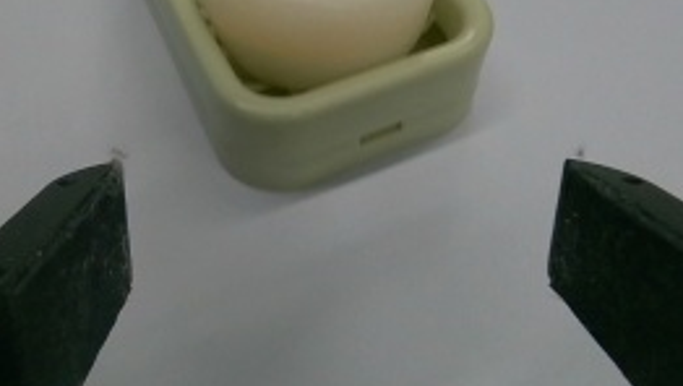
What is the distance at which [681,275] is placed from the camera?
0.249ft

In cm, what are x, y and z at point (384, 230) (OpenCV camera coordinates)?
(1.2, 1.0, 16.3)

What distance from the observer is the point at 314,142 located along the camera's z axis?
0.500ft

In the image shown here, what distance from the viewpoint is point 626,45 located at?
20.7cm

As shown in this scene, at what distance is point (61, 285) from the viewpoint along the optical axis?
71 mm

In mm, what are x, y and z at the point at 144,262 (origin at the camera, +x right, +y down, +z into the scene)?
(-54, 19, 152)

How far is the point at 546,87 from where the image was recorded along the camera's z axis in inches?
7.65

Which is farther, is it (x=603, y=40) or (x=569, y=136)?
(x=603, y=40)

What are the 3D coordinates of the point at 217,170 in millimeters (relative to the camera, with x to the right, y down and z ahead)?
(-38, -7, 168)

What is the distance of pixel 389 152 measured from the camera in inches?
6.92

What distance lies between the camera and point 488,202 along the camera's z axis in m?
0.170

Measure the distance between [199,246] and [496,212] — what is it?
0.085m

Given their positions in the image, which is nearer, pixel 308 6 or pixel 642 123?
pixel 308 6

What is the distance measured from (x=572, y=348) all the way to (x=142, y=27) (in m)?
0.169

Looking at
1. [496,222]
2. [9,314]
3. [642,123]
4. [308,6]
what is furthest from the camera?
[642,123]

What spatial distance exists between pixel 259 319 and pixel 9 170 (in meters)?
0.090

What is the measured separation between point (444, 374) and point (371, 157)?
0.206 feet

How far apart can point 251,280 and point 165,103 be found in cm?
6.8

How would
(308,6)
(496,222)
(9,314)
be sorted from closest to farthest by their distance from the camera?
(9,314) → (308,6) → (496,222)

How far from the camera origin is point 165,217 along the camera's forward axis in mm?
159

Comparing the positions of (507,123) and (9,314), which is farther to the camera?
(507,123)

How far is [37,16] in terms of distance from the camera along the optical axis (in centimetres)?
19.5

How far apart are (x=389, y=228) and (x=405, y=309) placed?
0.92 inches
